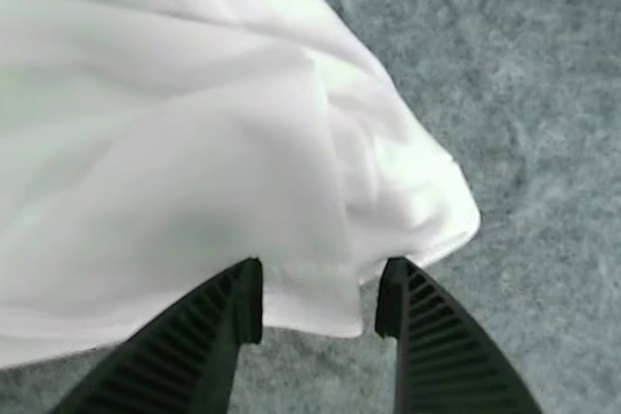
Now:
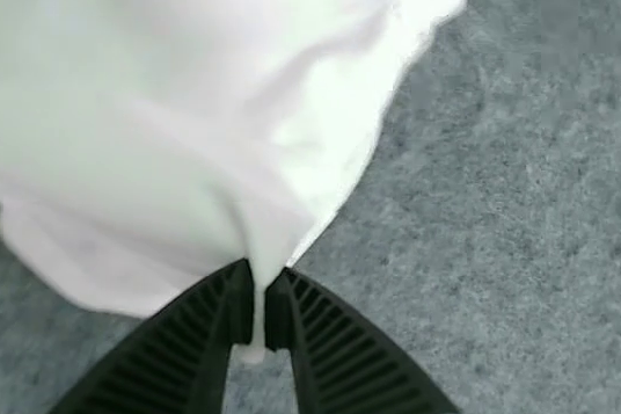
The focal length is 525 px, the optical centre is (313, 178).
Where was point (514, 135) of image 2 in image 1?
[576, 216]
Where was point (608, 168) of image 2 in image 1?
out of view
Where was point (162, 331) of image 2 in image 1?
on the gripper
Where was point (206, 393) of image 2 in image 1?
on the gripper
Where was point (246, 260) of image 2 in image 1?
moved
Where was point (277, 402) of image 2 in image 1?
out of view
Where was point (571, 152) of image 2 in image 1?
out of view
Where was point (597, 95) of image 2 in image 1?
out of view
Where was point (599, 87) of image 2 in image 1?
out of view
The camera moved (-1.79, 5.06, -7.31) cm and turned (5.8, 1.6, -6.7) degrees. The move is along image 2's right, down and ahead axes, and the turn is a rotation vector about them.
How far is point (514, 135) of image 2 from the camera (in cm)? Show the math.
Same point in image 1: (576, 216)
Lens distortion: small
Corrected for the turn = (576, 216) rotated by (-5.8, -1.6, 6.7) degrees = (552, 299)
Disparity in y = 299 - 135 = 164 px
Pixels from centre = 299 - 178 = 121 px
Depth = (focal length · move down - pixels from centre · move ahead) / disparity = (525 · 5.06 - 121 · (-7.31)) / 164 = (2656.5 - (-884.51)) / 164 = 3541.01 / 164 = 21.6 cm
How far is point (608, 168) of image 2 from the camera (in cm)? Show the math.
Same point in image 1: out of view, so can't triangulate
Depth by eye ≈ 21.4 cm
